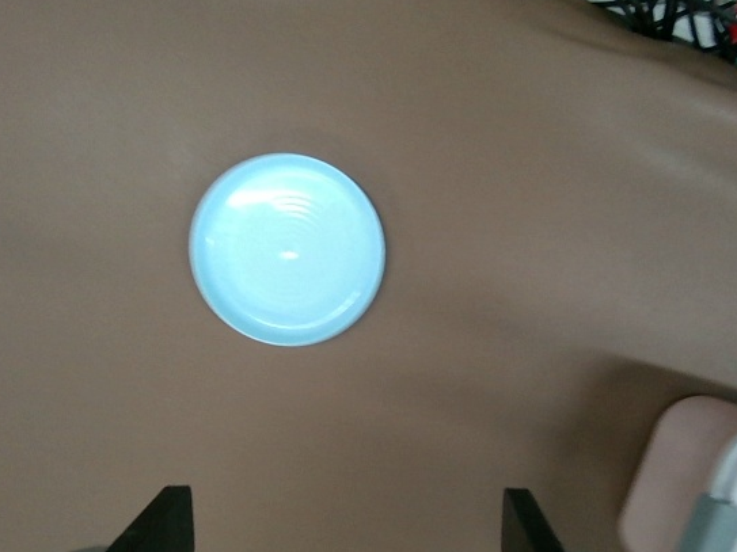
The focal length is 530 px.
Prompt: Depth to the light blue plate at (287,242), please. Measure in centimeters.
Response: 52.1

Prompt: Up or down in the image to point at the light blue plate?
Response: up

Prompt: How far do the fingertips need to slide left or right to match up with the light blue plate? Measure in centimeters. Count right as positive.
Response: -8.2

